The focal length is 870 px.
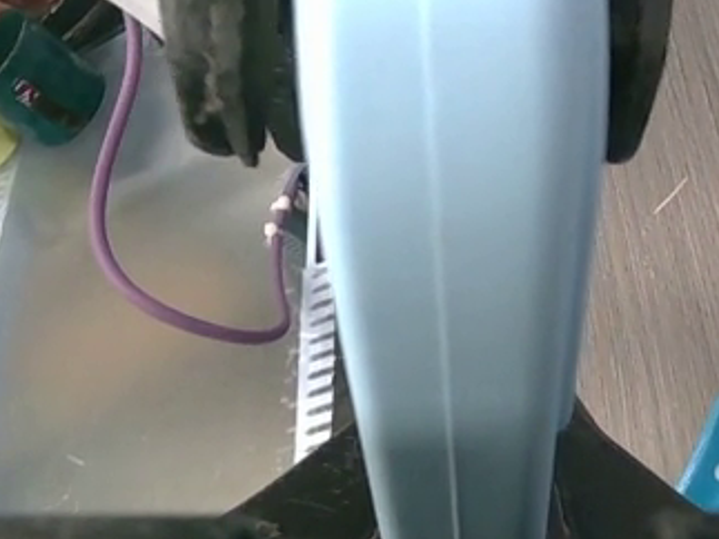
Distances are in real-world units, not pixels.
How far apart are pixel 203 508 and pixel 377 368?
18.71 inches

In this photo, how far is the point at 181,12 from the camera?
63 millimetres

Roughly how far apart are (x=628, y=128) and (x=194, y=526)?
44mm

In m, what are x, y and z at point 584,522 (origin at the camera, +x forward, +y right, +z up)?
(0.075, 0.020, -0.022)

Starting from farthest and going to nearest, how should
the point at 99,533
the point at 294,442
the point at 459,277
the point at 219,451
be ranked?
the point at 219,451, the point at 294,442, the point at 459,277, the point at 99,533

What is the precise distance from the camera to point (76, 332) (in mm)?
660

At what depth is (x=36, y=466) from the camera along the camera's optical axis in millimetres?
619

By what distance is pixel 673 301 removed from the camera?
385 mm

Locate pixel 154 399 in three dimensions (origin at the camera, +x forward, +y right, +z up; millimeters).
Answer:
(578, -127, -83)

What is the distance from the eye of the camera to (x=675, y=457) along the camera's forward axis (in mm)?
353

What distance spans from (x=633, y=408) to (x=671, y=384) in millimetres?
20

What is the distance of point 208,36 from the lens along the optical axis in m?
0.063

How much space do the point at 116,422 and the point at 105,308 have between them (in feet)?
0.317

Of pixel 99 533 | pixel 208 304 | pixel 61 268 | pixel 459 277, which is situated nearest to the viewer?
pixel 99 533

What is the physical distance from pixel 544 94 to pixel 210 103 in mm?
25

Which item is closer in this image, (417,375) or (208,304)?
(417,375)

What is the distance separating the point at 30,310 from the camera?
2.335 feet

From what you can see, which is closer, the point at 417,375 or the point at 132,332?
the point at 417,375

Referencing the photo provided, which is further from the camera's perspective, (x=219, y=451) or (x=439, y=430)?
(x=219, y=451)

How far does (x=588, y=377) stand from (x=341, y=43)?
36.4 centimetres

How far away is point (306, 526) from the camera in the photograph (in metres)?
0.077

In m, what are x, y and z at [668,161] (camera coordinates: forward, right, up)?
(0.420, 0.155, 0.054)

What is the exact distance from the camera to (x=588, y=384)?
0.394 metres
